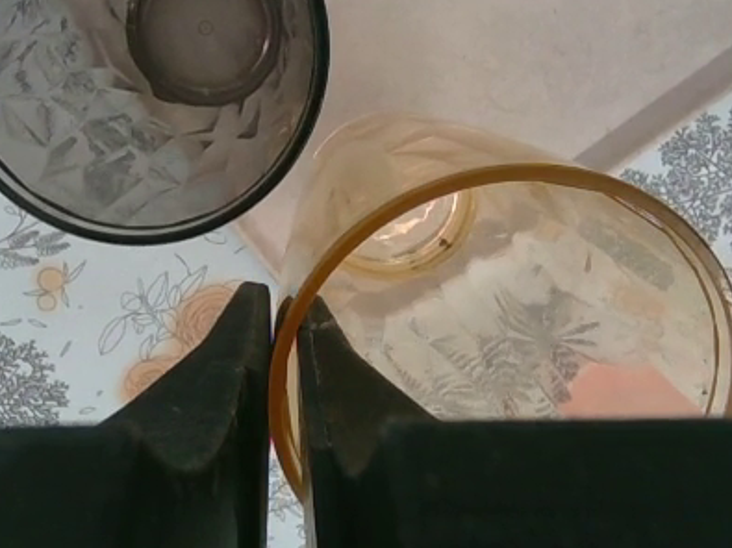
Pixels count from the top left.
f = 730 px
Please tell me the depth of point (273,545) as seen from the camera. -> around 0.363m
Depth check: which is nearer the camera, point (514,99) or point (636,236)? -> point (636,236)
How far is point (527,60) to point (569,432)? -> around 0.272m
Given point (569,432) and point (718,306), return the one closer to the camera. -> point (569,432)
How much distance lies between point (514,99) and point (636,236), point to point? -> around 0.159m
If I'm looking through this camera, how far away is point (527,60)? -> around 0.287m
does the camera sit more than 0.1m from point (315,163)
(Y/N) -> Y
